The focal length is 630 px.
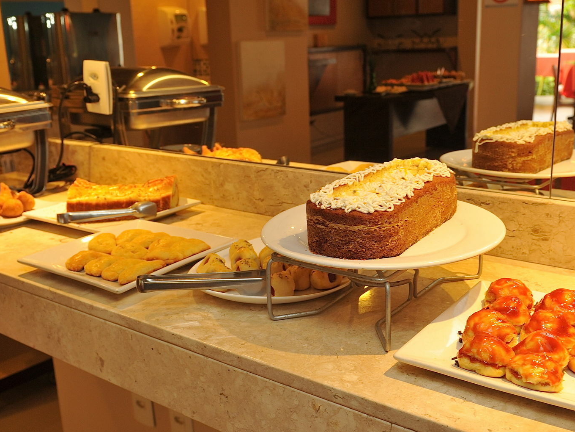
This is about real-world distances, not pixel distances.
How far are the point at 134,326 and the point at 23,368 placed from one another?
1.54 metres

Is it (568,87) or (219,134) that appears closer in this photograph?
(568,87)

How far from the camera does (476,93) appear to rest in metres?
1.18

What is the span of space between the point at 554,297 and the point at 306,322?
1.23 ft

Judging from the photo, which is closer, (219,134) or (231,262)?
(231,262)

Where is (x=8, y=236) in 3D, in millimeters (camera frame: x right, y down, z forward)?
(-665, 48, 1574)

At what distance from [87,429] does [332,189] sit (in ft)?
4.23

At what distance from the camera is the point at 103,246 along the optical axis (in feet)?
4.25

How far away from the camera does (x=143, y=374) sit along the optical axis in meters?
1.08

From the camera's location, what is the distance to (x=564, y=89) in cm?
109

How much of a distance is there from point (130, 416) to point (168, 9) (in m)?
1.08

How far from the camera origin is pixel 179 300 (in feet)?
3.71

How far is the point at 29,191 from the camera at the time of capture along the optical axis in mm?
1911

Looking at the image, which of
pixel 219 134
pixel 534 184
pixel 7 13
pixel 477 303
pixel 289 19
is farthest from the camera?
pixel 7 13

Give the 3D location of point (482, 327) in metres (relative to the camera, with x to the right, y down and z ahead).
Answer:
(0.26, 0.15, 0.81)

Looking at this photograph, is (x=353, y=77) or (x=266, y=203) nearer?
(x=353, y=77)

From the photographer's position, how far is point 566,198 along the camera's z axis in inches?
44.4

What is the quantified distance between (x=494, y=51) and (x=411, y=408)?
0.69 metres

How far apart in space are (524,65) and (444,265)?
1.31 feet

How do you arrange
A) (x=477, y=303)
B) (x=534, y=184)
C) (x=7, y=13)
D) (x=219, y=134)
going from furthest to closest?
1. (x=7, y=13)
2. (x=219, y=134)
3. (x=534, y=184)
4. (x=477, y=303)

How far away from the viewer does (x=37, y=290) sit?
123 centimetres

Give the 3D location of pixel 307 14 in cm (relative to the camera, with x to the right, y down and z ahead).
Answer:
(4, -42, 134)

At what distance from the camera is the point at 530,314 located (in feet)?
2.90
